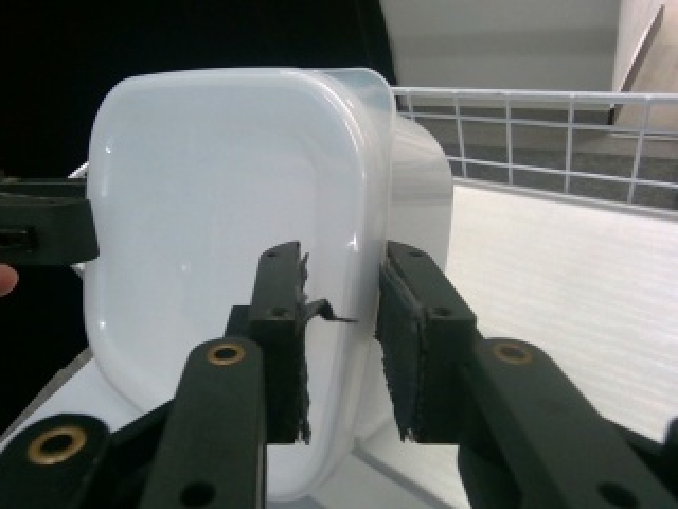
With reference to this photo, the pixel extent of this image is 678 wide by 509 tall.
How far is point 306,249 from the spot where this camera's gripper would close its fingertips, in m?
0.01

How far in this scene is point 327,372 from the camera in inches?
4.10

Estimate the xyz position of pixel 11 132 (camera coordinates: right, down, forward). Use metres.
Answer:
(-0.714, -0.266, 0.944)

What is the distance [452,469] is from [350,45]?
1.78 metres

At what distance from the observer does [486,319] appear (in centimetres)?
19.0

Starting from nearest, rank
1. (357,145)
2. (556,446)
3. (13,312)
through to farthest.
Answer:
(556,446)
(357,145)
(13,312)

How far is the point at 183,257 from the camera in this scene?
0.16 m

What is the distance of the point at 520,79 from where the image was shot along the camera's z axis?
1.64 metres

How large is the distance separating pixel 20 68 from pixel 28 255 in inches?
40.74

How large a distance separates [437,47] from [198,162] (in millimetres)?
1768

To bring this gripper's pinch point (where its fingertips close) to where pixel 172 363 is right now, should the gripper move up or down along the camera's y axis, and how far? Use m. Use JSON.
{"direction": "down", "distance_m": 0.034}

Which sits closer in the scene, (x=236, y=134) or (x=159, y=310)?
(x=236, y=134)

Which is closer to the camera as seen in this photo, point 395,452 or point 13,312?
point 395,452

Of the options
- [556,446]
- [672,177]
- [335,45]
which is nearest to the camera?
[556,446]

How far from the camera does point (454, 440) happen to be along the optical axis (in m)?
0.08

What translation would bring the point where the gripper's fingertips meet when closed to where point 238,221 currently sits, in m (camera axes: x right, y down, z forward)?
(-0.032, -0.017, 0.032)

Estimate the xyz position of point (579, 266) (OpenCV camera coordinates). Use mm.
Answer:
(99, 5, 198)

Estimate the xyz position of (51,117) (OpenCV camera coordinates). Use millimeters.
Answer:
(-659, -314, 1001)

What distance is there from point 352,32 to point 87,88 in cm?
100.5

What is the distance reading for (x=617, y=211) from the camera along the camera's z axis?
0.698 ft

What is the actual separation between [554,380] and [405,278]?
32mm

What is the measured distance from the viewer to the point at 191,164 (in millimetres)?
156

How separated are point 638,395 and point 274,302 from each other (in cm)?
13.8

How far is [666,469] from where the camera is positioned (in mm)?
59

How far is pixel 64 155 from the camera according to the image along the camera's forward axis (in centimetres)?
104.2

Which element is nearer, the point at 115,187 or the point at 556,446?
the point at 556,446

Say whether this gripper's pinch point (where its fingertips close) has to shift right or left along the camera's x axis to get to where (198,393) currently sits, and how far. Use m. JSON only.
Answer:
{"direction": "left", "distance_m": 0.018}
